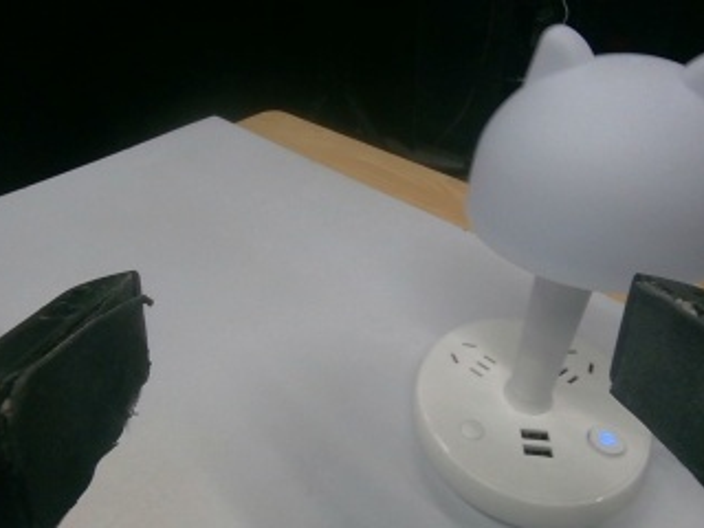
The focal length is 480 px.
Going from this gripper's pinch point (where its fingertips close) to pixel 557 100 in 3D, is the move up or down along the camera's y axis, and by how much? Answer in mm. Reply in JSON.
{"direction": "up", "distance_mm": 57}

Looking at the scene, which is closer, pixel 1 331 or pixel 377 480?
pixel 377 480

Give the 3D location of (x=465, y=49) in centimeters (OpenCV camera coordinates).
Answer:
(36.2, -69.0, 155.0)

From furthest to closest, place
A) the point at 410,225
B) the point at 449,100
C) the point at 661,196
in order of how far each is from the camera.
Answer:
the point at 449,100, the point at 410,225, the point at 661,196

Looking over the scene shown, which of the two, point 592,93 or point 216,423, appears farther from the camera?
point 216,423

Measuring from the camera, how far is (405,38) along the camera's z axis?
160.9 cm

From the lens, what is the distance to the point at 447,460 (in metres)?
0.23

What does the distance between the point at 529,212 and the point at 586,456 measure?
140mm

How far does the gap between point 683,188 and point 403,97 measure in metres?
1.70

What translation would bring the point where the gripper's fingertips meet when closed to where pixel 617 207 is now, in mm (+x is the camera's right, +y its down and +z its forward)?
(74, -23, 31)

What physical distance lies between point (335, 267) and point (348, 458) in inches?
6.44

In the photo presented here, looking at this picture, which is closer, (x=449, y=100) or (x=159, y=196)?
(x=159, y=196)

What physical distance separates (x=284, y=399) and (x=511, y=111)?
20.8cm

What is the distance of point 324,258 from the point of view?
396 millimetres

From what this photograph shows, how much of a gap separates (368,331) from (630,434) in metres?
0.16

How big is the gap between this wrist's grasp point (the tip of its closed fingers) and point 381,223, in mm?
323

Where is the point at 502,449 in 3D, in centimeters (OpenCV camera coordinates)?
(7.2, 9.0, 23.4)

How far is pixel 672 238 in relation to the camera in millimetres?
146

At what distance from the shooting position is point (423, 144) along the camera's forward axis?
1.79 metres

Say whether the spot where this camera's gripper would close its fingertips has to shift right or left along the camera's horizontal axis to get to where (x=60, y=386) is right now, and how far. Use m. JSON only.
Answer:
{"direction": "left", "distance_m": 0.042}

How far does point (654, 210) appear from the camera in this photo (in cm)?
14.3

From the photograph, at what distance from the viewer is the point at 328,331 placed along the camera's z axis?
334mm

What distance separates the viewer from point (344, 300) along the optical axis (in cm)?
35.8

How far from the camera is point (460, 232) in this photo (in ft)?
1.38

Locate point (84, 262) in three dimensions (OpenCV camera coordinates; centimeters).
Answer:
(-23.1, -0.1, 40.0)

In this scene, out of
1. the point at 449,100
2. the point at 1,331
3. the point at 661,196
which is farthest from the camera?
the point at 449,100

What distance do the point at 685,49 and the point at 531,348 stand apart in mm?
1627
